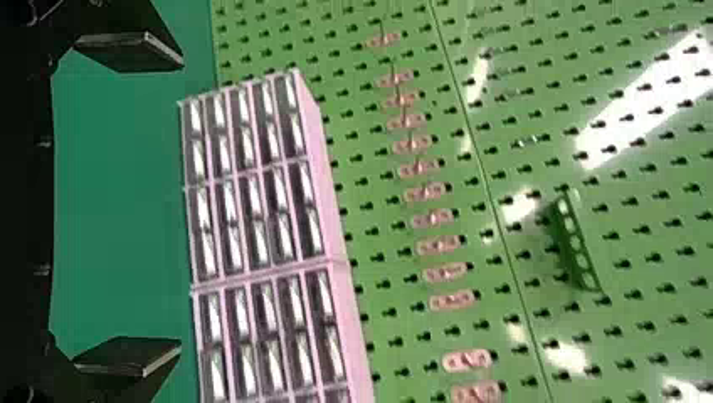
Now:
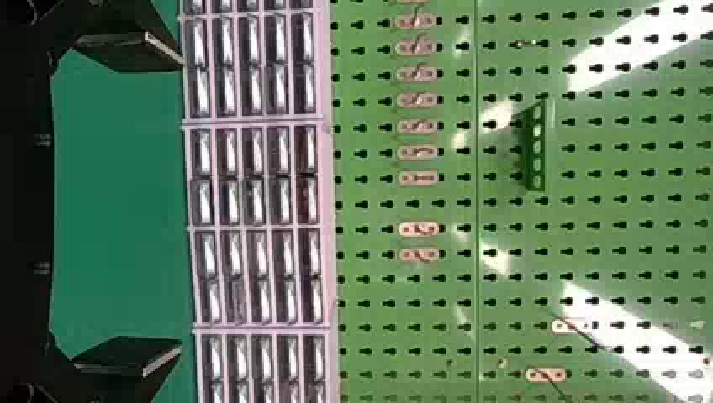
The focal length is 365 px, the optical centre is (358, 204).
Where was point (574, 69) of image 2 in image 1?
[586, 155]
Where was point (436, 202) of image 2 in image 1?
[479, 324]
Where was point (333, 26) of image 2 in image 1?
[333, 164]
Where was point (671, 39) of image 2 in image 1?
[677, 107]
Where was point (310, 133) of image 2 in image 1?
[321, 278]
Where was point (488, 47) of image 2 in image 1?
[490, 153]
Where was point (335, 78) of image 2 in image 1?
[343, 212]
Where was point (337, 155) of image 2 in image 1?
[358, 291]
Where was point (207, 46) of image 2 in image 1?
[211, 208]
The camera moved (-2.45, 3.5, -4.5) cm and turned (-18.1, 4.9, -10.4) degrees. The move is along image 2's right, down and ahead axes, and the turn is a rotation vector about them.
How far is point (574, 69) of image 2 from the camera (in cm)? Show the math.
Match in image 1: (586, 155)
Lens distortion: small
Corrected for the turn = (586, 155) rotated by (18.1, -4.9, 10.4) degrees = (576, 77)
Parallax in y = 77 - 69 = 8 px, too small to triangulate
Depth by eye ~ 68.0 cm
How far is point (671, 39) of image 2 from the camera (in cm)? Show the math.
Match in image 1: (677, 107)
Lens distortion: small
Corrected for the turn = (677, 107) rotated by (18.1, -4.9, 10.4) degrees = (680, 45)
Parallax in x = 680 - 671 = 9 px, too small to triangulate
Depth by eye ~ 66.2 cm
